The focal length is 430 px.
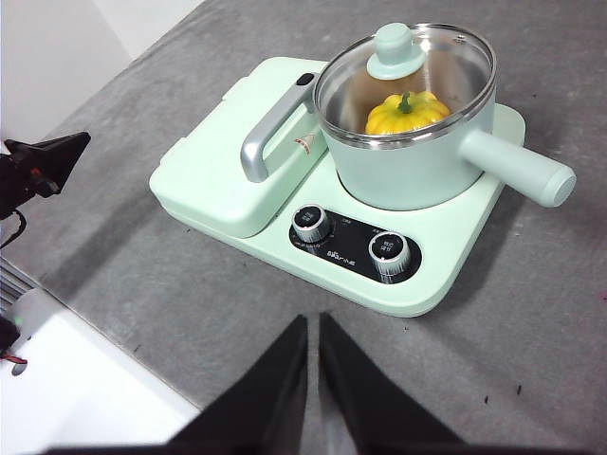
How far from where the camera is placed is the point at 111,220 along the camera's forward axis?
61.2 cm

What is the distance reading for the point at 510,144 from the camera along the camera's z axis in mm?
326

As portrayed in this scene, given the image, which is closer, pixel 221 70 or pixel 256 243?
pixel 256 243

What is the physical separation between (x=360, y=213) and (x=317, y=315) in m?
0.109

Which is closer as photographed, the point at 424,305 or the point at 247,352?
the point at 424,305

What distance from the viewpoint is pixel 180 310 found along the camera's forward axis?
0.475 meters

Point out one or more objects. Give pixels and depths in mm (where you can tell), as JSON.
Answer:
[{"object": "flat mint griddle cover", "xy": [223, 167], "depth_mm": 465}, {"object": "small steamer", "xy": [408, 151], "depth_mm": 339}, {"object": "chrome handle", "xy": [270, 127], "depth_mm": 425}, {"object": "yellow pumpkin", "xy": [407, 114], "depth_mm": 399}, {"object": "glass lid", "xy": [465, 57]}]

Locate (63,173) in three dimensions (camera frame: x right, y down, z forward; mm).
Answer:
(-290, -61, 502)

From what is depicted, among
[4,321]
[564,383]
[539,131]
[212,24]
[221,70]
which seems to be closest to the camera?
[564,383]

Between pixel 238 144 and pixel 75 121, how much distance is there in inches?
20.71

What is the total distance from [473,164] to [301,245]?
6.63 inches

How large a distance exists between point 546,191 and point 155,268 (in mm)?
429

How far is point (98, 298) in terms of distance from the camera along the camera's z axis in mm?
525

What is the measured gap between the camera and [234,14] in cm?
92.5

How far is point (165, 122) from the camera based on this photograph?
2.411ft

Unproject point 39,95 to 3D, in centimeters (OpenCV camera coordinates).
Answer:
(-86.9, -41.9, 137.3)

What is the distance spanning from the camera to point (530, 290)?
1.230 ft

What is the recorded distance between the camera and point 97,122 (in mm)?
807
